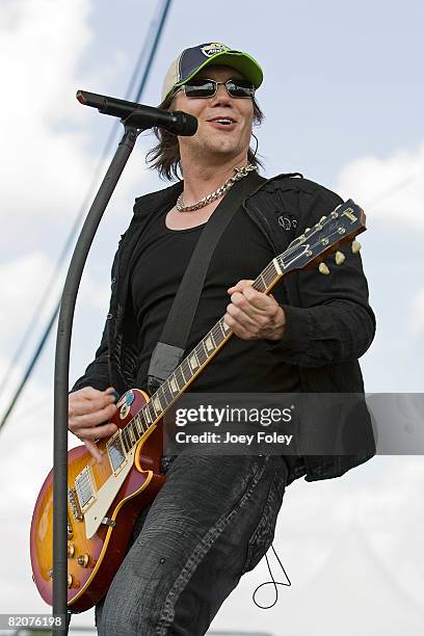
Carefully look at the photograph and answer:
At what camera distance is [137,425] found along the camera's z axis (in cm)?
494

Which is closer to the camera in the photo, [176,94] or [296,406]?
[296,406]

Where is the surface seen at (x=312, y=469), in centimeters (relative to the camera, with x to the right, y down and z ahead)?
(22, 33, 470)

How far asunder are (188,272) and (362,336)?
0.61 metres

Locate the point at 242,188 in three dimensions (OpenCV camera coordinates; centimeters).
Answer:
(7, -31, 526)

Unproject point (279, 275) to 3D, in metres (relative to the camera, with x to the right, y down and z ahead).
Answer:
(0.13, -0.08, 4.31)

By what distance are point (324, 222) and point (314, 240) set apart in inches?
1.7

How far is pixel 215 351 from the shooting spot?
181 inches

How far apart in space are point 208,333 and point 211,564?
66 cm

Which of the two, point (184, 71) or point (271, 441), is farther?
point (184, 71)

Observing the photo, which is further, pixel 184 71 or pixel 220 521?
pixel 184 71

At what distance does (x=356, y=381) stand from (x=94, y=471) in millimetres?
792

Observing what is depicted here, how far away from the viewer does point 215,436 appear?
4615 millimetres

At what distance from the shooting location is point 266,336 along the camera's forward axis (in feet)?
14.0

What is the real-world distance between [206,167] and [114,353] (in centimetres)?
54

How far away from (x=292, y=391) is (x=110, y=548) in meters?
0.55

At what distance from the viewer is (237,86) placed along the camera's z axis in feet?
17.8

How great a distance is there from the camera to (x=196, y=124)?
14.0 ft

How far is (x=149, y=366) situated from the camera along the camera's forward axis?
16.9 ft

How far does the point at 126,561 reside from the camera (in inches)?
166

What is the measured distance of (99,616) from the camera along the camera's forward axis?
196 inches
